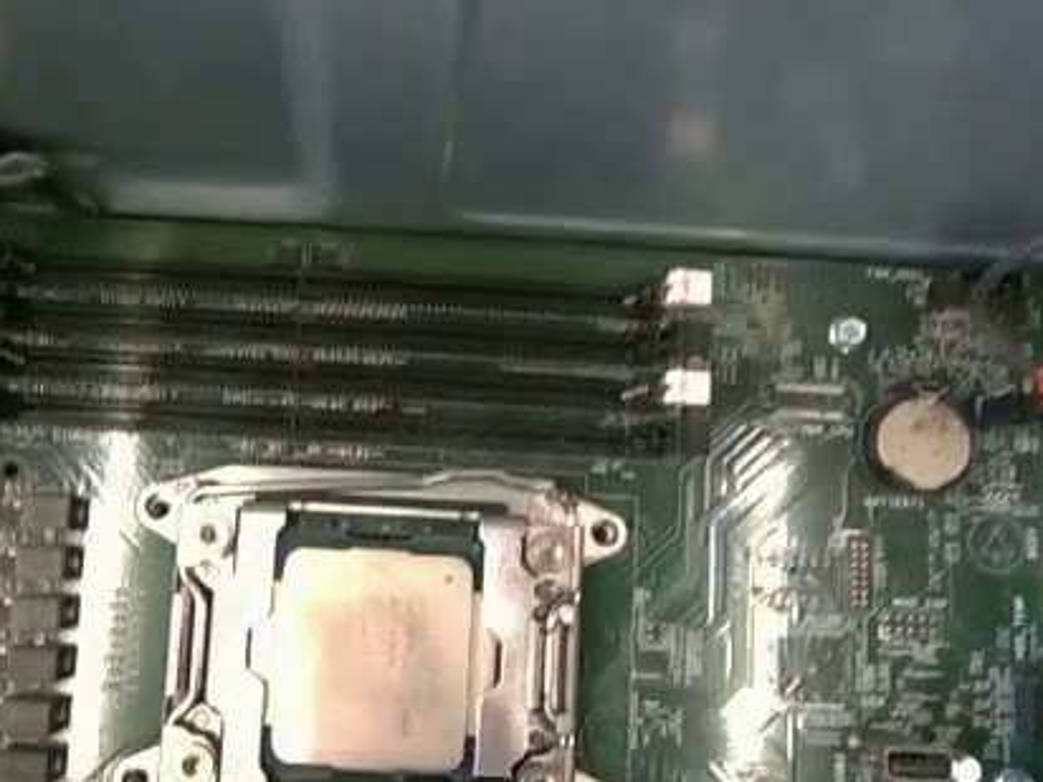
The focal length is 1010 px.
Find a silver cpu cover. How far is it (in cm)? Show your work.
Position in the image: (378, 621)
Endpoints: (170, 651), (575, 665)
Span in the image = √((575 - 170)² + (665 - 651)²) = 405 px
True span ≈ 8.2 cm
Distance from the camera = focal length · true span / span in the image = 1010 · 8.2 / 405 = 20.4 cm
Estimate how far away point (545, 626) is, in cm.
20.4
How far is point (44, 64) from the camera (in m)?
0.162
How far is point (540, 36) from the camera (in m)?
0.141
